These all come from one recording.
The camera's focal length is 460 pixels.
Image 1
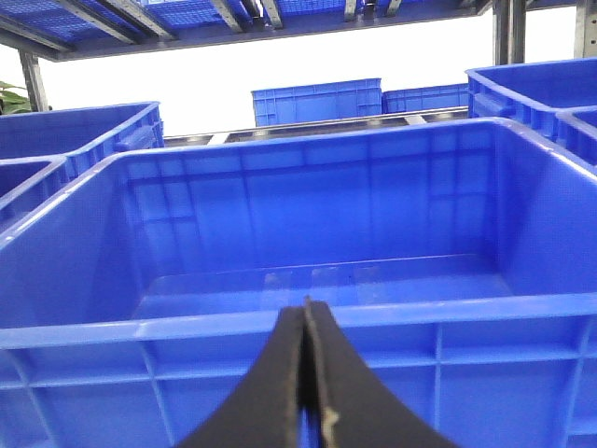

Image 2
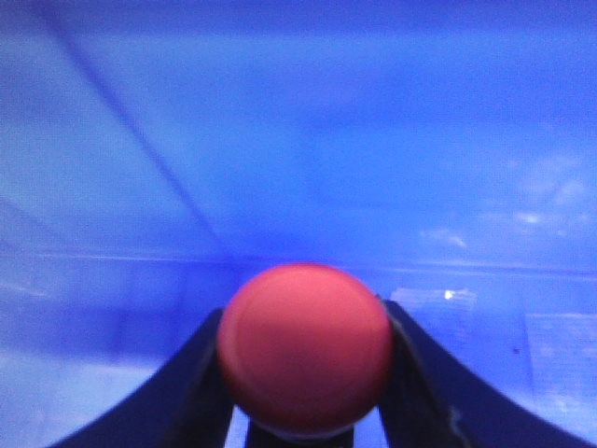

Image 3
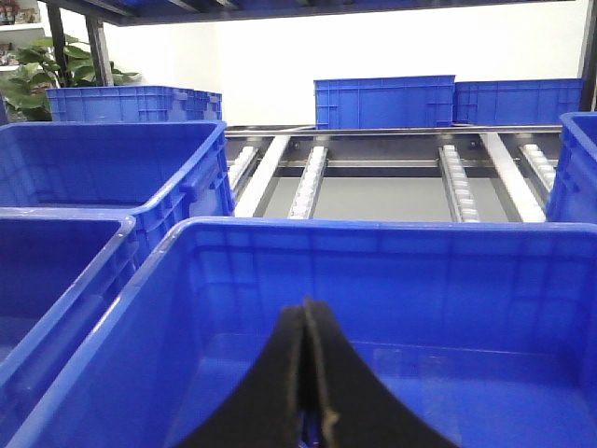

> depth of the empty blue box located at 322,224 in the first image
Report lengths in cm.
53.2 centimetres
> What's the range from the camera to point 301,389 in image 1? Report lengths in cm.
8.8 centimetres
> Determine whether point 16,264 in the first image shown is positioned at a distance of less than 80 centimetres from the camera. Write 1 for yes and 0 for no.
1
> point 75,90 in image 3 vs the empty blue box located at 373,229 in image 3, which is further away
point 75,90 in image 3
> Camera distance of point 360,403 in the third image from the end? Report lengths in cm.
7.2 centimetres
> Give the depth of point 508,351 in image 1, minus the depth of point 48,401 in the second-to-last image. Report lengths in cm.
4.0 centimetres
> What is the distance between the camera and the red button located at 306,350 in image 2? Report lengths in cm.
9.3 centimetres
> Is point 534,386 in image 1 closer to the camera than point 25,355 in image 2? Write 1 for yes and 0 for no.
0
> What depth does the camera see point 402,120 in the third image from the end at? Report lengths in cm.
114.3 centimetres
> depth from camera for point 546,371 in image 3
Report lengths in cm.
48.4 centimetres
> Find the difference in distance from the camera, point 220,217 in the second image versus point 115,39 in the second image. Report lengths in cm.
6.9 centimetres
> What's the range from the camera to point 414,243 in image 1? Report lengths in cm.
53.8 centimetres
